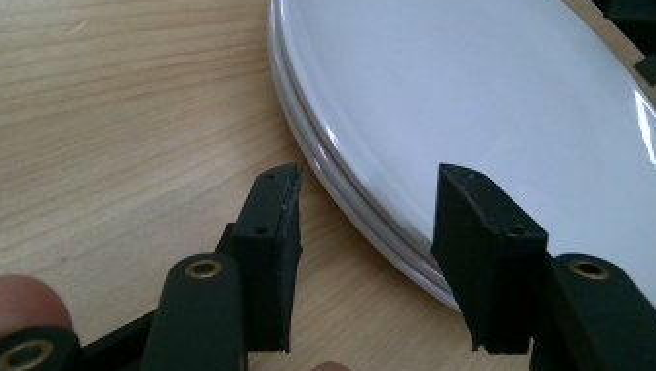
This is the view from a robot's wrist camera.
### In this photo, does the spot at (563, 94) lie less than 20 inches from the point the shot was taken from? Format: JSON
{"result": true}

### How far is the spot at (63, 96) from me, looking through this camera? [inches] Roughly is fine. Format: JSON
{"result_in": 5}

### I want to know how far the spot at (500, 247) is from the camera. [inches] Roughly is fine. Format: JSON
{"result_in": 3}

### What's the depth of the spot at (629, 63) in this frame? [inches] Roughly is fine. Format: JSON
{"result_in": 12}

### Report the depth value at the spot at (580, 217). [inches] Roughly is fine. Format: JSON
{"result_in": 7}

### how far away is the spot at (227, 168) from the camera in this shot
[inches] Roughly is fine. Format: JSON
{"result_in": 5}

